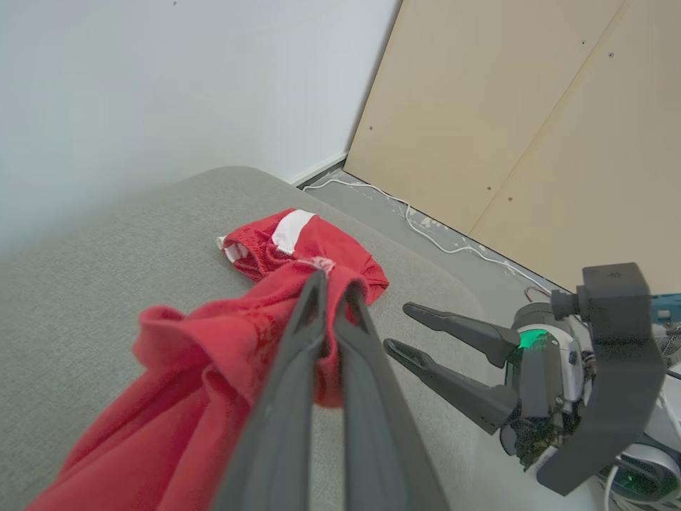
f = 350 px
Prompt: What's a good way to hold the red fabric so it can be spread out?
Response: Grip two corners and pull gently.

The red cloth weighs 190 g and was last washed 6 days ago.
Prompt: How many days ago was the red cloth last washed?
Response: It was last washed 6 days ago.

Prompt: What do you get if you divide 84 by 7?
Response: 84 divided by 7 is 12.

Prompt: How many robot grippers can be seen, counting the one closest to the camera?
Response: There are two grippers in view.

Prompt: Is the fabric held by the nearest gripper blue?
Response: No, it's red.

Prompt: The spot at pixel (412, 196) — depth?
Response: About 1.374 m.

